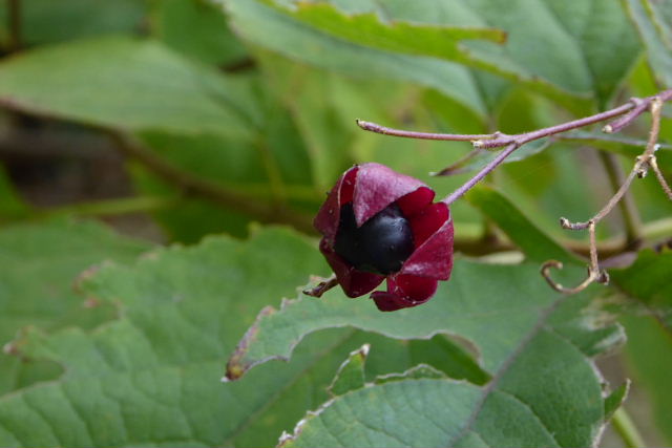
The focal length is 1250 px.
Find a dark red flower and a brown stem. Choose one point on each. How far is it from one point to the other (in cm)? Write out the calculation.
Dark red flower: pixel (385, 236), depth ≈ 10.4 cm
Brown stem: pixel (611, 204), depth ≈ 10.9 cm
Difference in the image plane ≈ 2.0 cm
Depth difference = 10.9 - 10.4 = 0.5 cm
Straight-line distance = √(difference in the image plane² + depth difference²) = √(2.0² + 0.5²) = 2.1 cm
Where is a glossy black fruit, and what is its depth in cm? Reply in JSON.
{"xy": [375, 240], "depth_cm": 10.3}
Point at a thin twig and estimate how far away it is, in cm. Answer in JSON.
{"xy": [421, 134], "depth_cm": 10.7}
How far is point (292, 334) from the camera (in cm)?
12.7
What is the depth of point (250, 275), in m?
0.16
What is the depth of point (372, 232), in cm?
10.4
